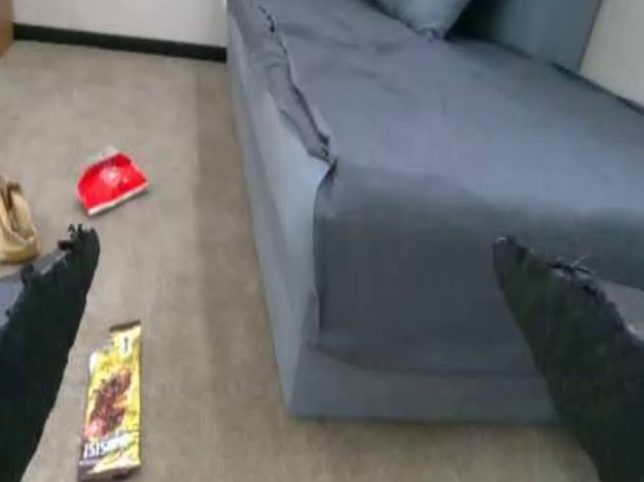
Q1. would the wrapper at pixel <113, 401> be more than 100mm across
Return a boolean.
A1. False

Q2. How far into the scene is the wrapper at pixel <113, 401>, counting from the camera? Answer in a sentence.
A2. The wrapper at pixel <113, 401> lies at roughly 657mm from the camera.

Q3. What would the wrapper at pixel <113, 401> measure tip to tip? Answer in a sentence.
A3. The estimate for the length of the wrapper at pixel <113, 401> is 200mm.

